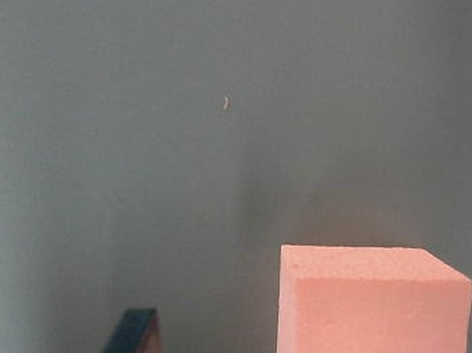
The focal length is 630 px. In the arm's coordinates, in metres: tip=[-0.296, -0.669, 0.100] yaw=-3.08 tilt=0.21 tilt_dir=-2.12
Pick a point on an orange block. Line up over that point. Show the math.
Orange block: pixel (373, 318)
Where the gripper would land: (326, 293)
Error right in the image ≈ 0.014 m
Error up in the image ≈ -0.009 m
Image right, in the arm's axes = (cos(yaw), sin(yaw)) = (cos(-3.08), sin(-3.08)) = (-0.998, -0.062)
Image up, in the arm's axes = (-sin(yaw), cos(yaw)) = (0.062, -0.998)
Move = error right · image right + error up · image up = 0.014 · (-0.998, -0.062) + (-0.009) · (0.062, -0.998) = (-0.015, 0.008) m
Target = tip + move = (-0.296, -0.669) + (-0.015, 0.008) = (-0.311, -0.661) m
Distance to move = √((-0.015)² + 0.008²) = 0.017 m
Lined up to begin with (within 0.02 m)? 0.017 < 0.02, so yes
